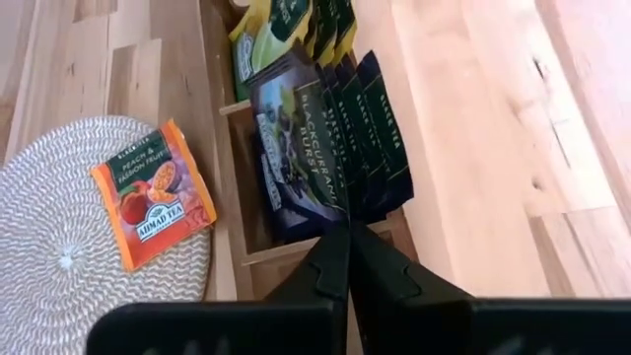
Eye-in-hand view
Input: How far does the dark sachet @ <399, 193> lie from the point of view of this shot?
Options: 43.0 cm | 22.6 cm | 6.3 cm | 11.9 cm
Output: 11.9 cm
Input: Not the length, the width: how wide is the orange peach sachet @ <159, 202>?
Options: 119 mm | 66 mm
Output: 66 mm
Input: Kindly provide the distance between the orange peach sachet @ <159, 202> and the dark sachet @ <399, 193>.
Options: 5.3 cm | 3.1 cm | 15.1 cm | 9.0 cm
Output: 15.1 cm
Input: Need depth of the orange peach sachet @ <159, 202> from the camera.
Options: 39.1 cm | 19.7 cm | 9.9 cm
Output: 19.7 cm
